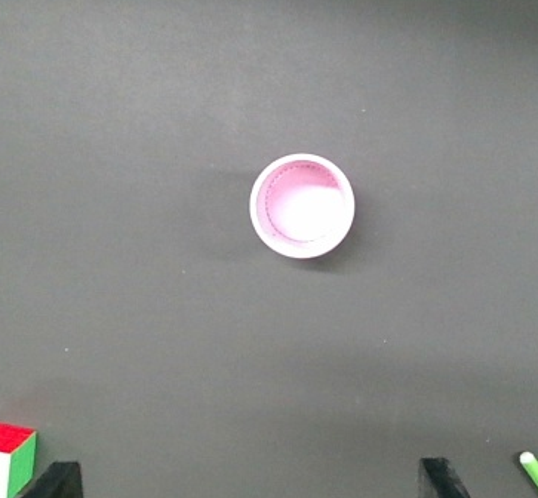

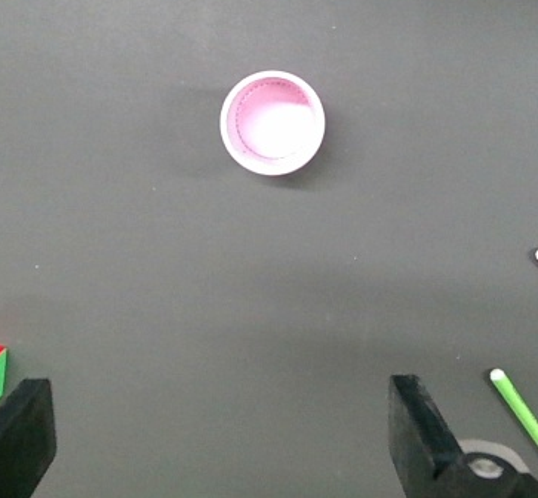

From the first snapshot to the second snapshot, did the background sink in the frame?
no

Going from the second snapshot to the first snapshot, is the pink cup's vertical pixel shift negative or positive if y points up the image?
negative

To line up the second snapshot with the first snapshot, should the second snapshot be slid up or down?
down

